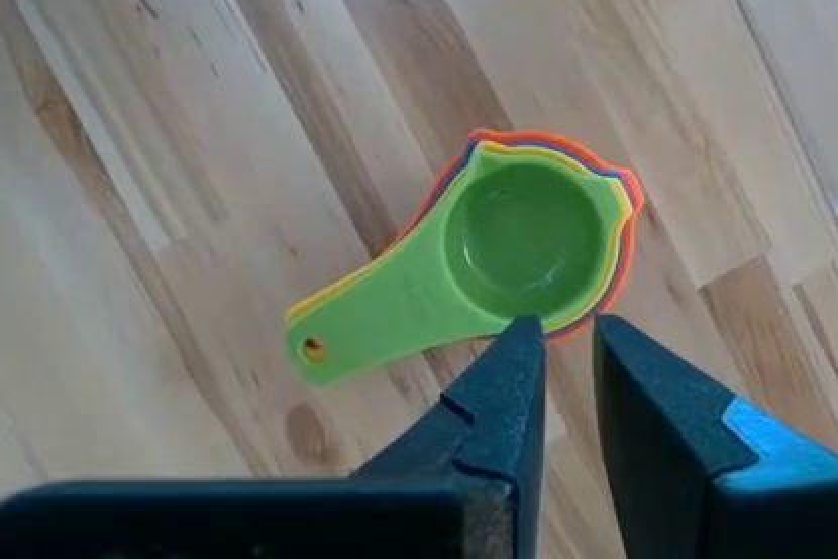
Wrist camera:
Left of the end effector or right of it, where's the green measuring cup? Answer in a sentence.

In the photo, the green measuring cup is found to the left of the gripper.

